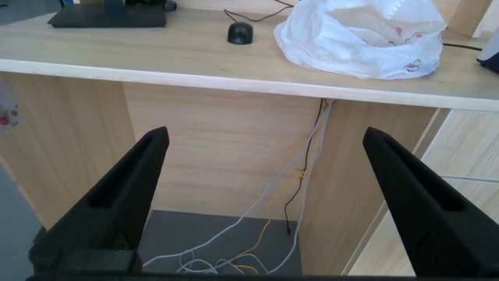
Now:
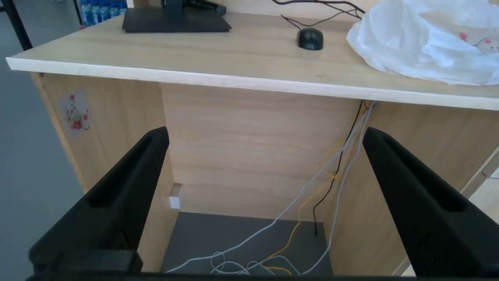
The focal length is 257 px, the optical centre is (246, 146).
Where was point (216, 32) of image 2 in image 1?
[151, 27]
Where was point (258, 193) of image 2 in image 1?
[229, 192]
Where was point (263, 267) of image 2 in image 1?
[232, 265]
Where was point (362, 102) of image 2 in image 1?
[322, 100]
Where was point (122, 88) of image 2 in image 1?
[67, 85]
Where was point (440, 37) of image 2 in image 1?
[333, 28]
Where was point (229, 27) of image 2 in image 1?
[165, 22]
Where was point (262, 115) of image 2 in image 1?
[224, 113]
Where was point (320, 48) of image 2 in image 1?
[249, 42]
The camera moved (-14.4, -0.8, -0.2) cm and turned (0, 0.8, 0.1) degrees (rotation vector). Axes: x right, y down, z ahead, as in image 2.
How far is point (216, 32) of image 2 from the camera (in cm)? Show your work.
Match in image 1: (151, 27)
Lens distortion: small
Corrected for the turn = (151, 27) rotated by (0, -0.8, -0.1) degrees = (147, 27)
Shift in x = 147 − 216 = -69 px
Pixels from centre = 147 − 246 = -99 px
Depth = (focal length × move right − pixels from centre × move ahead) / shift = (257 × (-14.4) − (-99) × (-0.2)) / (-69) = (-3700.8 − 19.8) / (-69) = -3720.6 / (-69) = 53.9 cm
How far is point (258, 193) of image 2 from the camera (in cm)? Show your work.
Match in image 1: (229, 192)
Lens distortion: small
Corrected for the turn = (229, 192) rotated by (0, -0.8, -0.1) degrees = (225, 192)
Shift in x = 225 − 258 = -33 px
Pixels from centre = 225 − 246 = -21 px
Depth = (focal length × move right − pixels from centre × move ahead) / shift = (257 × (-14.4) − (-21) × (-0.2)) / (-33) = (-3700.8 − 4.2) / (-33) = -3705 / (-33) = 112.3 cm
